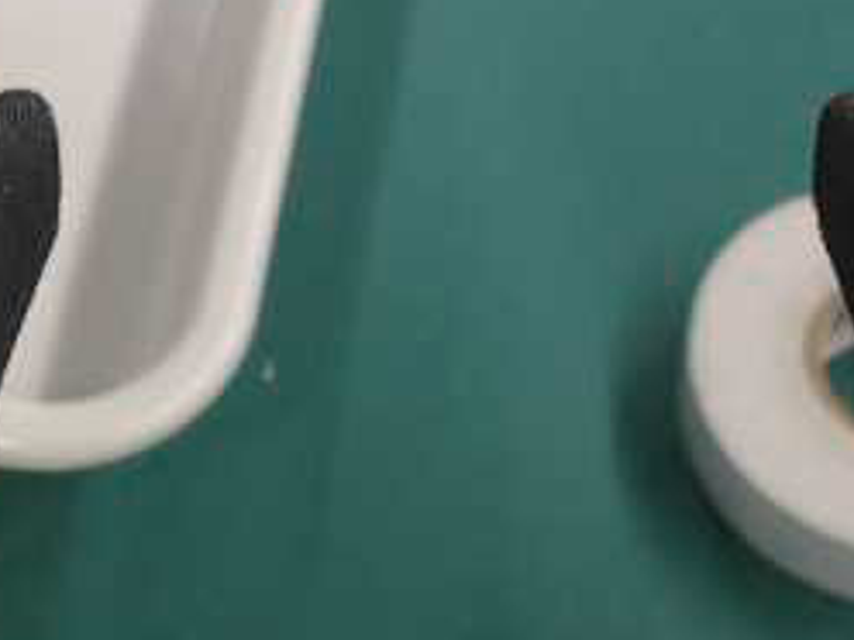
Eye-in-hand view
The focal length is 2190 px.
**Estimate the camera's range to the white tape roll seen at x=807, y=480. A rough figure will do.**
Approximately 14 inches.

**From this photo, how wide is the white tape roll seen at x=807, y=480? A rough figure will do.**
Approximately 1 inch.

